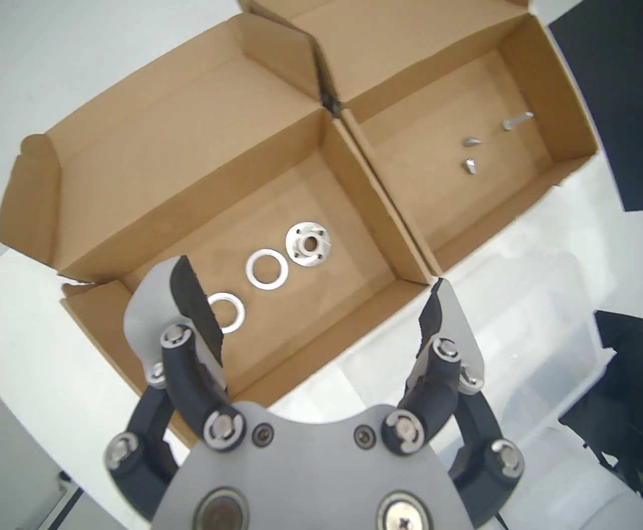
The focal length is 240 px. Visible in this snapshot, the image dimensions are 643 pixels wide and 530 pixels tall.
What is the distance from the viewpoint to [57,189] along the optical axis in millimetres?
278

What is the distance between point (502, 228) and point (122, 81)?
55.0 centimetres

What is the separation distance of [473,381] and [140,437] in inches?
4.40

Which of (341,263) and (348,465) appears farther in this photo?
(341,263)

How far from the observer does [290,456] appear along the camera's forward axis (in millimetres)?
53

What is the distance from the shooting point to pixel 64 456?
271mm

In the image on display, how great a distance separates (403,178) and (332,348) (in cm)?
24.2

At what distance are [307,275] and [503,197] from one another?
317 millimetres

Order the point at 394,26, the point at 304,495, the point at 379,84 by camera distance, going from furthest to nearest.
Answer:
the point at 394,26
the point at 379,84
the point at 304,495

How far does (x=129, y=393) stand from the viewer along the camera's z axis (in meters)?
0.30

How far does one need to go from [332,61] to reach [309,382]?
0.40 metres

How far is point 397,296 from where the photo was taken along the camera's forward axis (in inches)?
11.53

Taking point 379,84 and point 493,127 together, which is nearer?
point 379,84

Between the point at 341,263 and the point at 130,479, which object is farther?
the point at 341,263

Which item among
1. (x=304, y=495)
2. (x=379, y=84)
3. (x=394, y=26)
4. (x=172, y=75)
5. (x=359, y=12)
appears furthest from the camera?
(x=172, y=75)

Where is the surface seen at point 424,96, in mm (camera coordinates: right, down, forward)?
(152, -237, 318)

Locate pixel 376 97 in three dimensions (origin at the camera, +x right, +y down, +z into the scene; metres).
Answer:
(0.072, -0.196, 0.268)

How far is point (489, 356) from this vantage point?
371mm

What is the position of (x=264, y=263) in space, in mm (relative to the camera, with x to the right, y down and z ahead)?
(-61, -6, 302)

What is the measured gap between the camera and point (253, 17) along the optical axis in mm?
264

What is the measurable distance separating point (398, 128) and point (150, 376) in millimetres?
369

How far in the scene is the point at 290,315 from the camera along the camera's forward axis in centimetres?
31.2

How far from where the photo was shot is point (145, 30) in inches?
14.00
